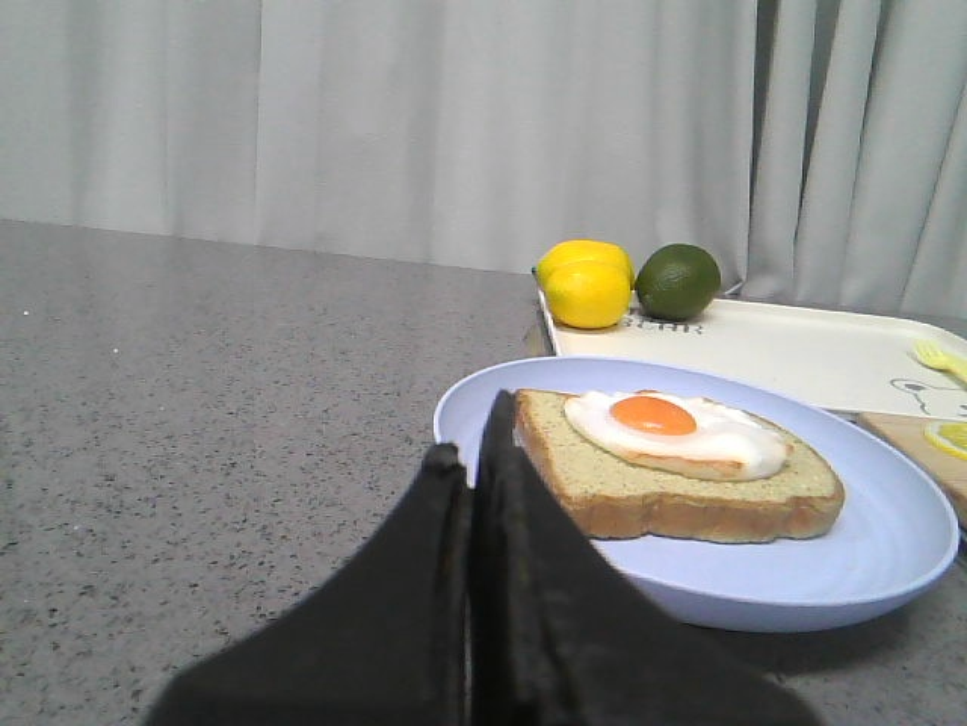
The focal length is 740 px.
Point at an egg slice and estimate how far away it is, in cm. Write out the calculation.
Position in the image: (697, 437)
Endpoints: (564, 409), (788, 456)
Size in pixels = sqrt((788 - 564)^2 + (456 - 409)^2) = 229 px
True size: about 10.3 cm
Depth = focal length * true size / size in pixels = 740 * 10.3 / 229 = 33.3 cm
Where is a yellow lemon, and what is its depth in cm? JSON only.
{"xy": [571, 250], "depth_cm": 64.6}
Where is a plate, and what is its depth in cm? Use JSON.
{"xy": [887, 548], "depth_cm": 31.4}
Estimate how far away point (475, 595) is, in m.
0.096
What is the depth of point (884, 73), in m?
0.749
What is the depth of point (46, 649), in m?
0.224
